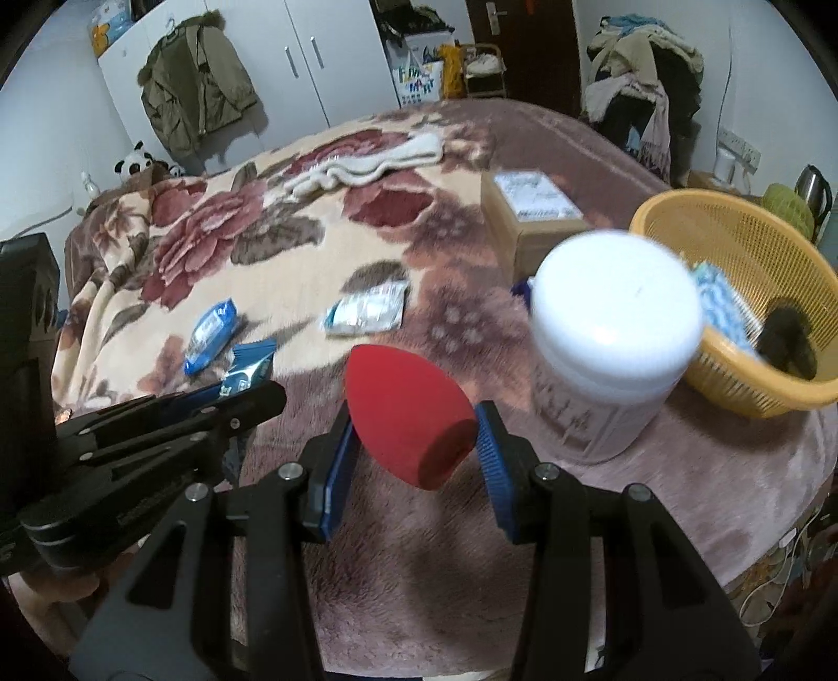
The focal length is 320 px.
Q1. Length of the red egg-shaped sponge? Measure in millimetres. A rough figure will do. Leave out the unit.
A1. 49

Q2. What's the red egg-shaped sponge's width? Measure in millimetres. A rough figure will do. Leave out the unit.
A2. 34

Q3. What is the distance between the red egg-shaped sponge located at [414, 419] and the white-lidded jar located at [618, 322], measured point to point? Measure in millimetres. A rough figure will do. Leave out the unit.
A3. 100

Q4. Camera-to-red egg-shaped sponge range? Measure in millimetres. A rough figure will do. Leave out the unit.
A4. 93

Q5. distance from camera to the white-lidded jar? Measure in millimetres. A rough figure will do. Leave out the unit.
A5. 123

